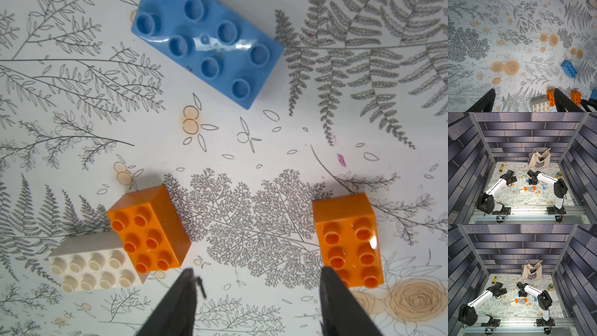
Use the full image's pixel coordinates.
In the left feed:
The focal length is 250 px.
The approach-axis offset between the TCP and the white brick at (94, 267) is 5.0cm.
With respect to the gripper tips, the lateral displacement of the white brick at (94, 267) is 10.8cm to the left.
